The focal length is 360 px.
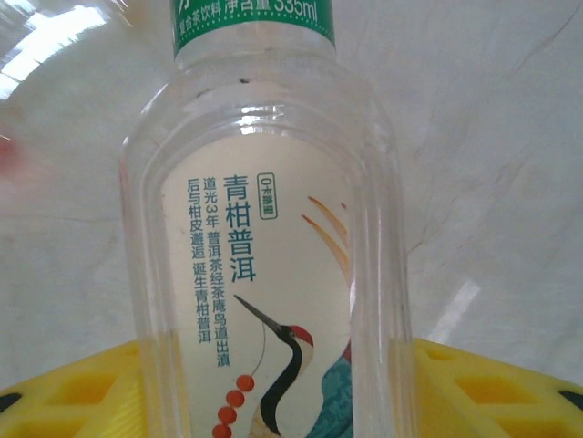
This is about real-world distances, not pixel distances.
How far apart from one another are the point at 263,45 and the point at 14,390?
82 millimetres

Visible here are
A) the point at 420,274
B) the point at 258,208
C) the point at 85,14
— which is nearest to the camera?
the point at 258,208

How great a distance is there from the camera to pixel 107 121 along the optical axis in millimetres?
182

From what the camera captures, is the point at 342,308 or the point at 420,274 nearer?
the point at 342,308

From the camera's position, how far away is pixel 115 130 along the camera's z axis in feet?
0.59

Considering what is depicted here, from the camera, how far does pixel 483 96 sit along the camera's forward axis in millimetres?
179

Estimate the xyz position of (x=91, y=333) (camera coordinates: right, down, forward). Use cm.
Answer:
(-9.3, 5.4, 16.9)

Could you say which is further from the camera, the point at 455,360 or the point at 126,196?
the point at 126,196

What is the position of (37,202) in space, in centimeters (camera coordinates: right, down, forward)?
(-12.5, -0.9, 17.8)

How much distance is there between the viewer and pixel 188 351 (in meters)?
0.07

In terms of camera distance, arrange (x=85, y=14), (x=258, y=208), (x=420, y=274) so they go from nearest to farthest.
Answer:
(x=258, y=208) → (x=420, y=274) → (x=85, y=14)

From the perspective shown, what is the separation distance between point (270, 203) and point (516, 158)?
16.2 centimetres

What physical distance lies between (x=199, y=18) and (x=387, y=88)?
128mm

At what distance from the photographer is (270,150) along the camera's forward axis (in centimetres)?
6.6

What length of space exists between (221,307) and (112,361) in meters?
0.03

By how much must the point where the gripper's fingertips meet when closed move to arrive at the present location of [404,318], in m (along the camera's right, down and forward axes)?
(0.053, 0.010, 0.069)

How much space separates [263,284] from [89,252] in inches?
5.62

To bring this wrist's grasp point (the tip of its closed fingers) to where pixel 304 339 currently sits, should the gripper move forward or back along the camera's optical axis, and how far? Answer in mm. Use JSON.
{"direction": "back", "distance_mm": 27}

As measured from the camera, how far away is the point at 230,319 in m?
0.06

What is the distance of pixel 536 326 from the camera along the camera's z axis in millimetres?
164

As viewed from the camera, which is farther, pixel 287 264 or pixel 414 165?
pixel 414 165

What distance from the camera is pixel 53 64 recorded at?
7.34 inches

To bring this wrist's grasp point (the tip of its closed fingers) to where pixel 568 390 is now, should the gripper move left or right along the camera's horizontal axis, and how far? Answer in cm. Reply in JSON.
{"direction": "right", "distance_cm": 5.0}

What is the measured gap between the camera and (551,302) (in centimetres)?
16.5

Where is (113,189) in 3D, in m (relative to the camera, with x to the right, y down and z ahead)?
(-0.086, -0.015, 0.177)

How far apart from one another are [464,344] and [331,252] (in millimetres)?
132

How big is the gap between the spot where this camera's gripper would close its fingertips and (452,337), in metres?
0.11
